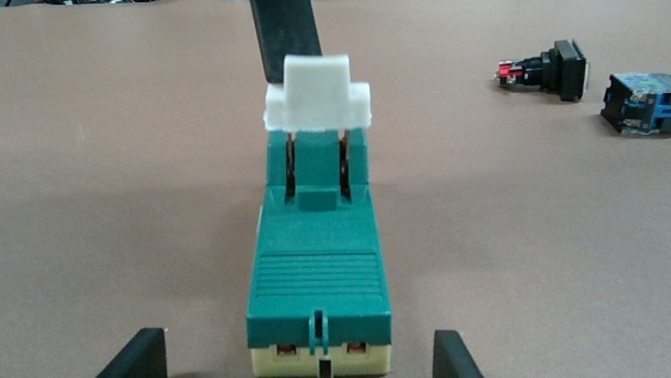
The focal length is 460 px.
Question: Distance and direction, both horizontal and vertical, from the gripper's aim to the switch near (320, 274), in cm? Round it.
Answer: 1 cm right and 3 cm up

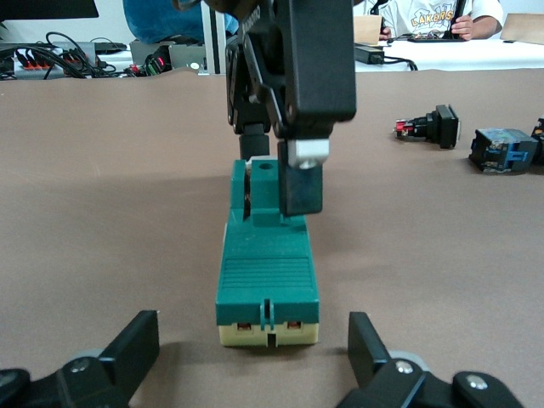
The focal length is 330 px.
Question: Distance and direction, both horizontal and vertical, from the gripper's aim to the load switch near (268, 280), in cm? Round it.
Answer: 1 cm right and 3 cm up

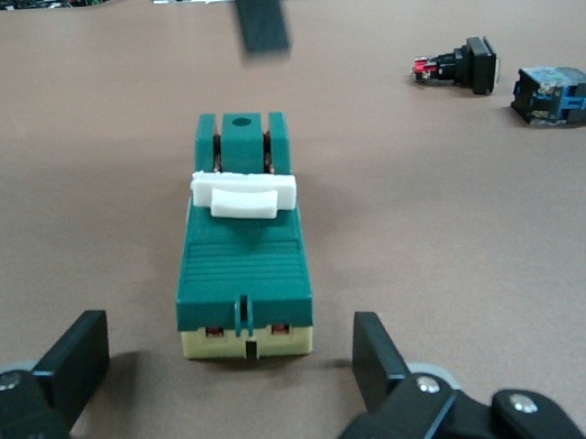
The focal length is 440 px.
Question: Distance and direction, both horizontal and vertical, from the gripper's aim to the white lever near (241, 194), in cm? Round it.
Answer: 0 cm right and 6 cm up

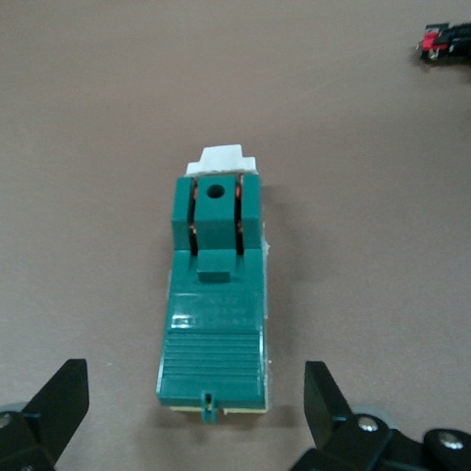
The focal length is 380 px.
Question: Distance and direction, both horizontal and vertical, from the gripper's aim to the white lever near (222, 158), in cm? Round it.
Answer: 1 cm right and 10 cm up

